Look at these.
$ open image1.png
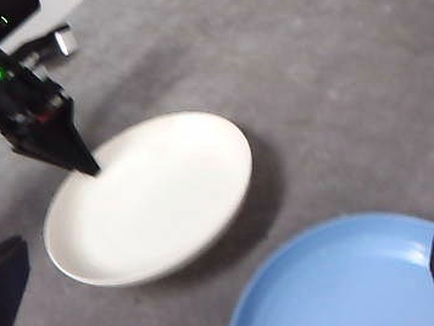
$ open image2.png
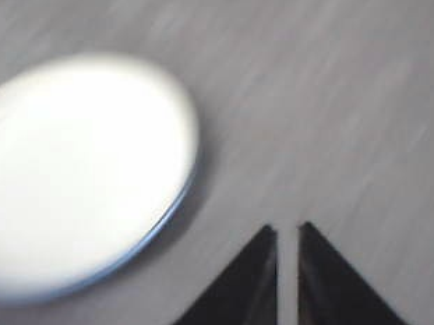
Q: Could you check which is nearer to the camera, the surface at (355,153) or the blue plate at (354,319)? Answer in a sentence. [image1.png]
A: The nearer one is the blue plate at (354,319).
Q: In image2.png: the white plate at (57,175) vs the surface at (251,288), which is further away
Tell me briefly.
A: Looks like the white plate at (57,175).
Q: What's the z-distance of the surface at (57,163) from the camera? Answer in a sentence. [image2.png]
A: The camera is 21.3 inches from the surface at (57,163).
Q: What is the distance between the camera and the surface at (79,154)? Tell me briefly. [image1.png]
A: Estimated at 21.2 inches.
